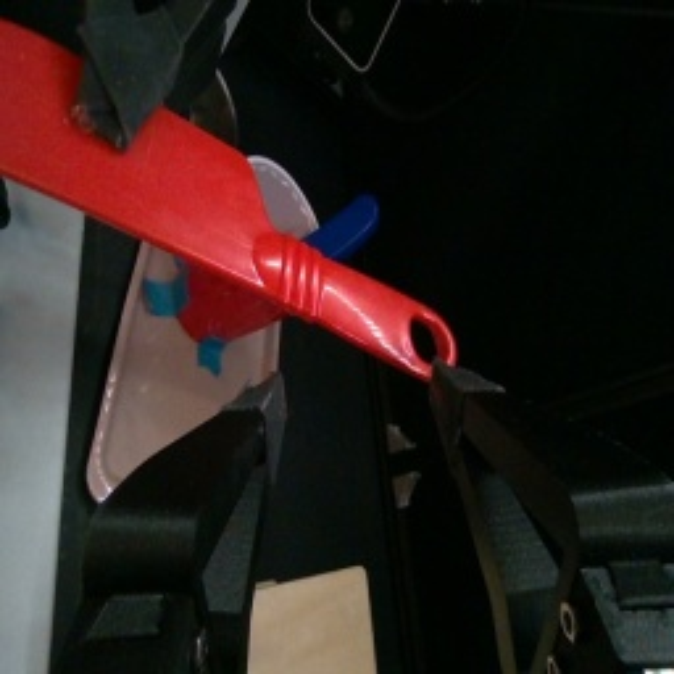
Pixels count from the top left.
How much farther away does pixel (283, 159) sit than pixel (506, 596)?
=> Roughly 42.9cm
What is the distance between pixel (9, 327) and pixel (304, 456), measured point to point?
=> Roughly 25.6cm
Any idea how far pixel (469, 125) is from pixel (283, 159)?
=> Roughly 24.2cm
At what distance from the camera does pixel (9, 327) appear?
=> Roughly 26.2cm
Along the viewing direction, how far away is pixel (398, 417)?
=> Roughly 53.6cm
